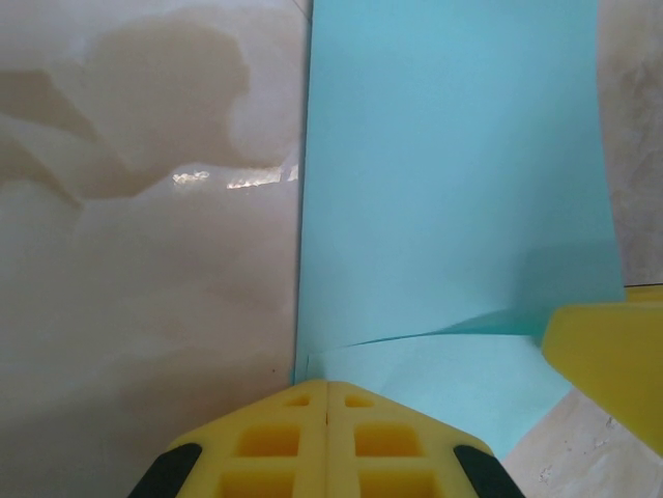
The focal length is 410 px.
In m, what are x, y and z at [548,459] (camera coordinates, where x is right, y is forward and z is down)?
(0.085, 0.153, 0.078)

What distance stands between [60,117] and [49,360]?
0.039 metres

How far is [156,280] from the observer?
74 millimetres

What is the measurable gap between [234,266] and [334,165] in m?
0.030

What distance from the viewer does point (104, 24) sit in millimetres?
63

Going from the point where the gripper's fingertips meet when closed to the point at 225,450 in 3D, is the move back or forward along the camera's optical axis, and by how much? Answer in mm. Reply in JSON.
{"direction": "back", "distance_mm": 32}

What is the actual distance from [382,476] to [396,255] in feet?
0.174

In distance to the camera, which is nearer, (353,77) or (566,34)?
(353,77)

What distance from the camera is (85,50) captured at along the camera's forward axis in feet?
0.205

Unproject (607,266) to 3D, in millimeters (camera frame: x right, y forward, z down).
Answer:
(105, 150, 5)

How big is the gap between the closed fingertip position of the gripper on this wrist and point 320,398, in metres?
0.014

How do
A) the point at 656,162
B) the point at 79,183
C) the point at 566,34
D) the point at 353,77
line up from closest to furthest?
the point at 79,183 < the point at 353,77 < the point at 566,34 < the point at 656,162

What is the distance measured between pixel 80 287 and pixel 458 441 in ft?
0.220

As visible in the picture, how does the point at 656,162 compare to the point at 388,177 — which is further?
the point at 656,162

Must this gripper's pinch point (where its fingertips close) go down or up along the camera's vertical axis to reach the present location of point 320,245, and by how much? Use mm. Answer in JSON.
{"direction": "up", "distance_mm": 36}

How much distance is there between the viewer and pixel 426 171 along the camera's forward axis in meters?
0.100

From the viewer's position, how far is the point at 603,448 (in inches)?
6.88

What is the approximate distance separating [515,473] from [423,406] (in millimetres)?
61

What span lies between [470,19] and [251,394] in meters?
0.102

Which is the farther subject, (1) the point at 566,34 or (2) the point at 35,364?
(1) the point at 566,34

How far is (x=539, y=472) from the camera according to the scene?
0.151m

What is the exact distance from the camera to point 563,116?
0.405ft

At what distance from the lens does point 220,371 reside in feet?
0.270

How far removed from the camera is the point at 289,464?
0.193 ft

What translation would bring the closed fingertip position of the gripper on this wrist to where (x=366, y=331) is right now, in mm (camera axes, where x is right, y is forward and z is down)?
(9, 5, -15)

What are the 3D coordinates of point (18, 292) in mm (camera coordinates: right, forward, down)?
(-48, 64, 6)

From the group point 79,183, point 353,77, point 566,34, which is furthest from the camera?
point 566,34
